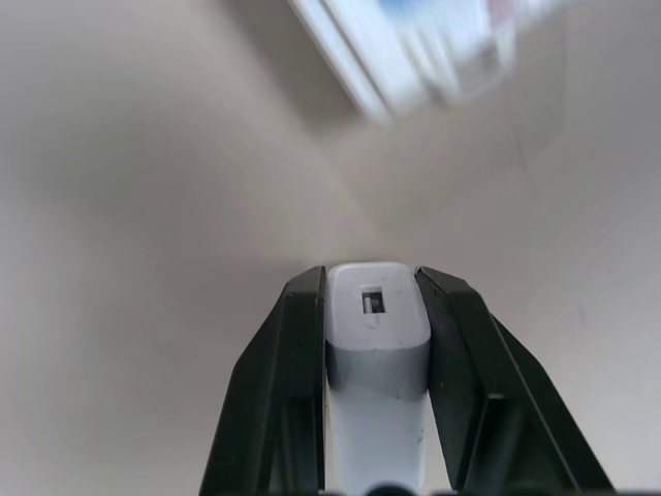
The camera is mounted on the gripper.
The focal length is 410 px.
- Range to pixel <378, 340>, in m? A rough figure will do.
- It's about 0.08 m away.
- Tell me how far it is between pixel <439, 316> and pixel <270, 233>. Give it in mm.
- Around 55 mm, point to point.
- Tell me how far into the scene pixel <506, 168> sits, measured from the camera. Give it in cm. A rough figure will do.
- The depth is 11 cm.
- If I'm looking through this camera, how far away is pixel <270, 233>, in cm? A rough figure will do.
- About 11 cm from the camera.
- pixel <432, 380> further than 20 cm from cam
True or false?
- False.
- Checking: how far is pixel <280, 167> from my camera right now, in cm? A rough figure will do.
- About 11 cm from the camera.
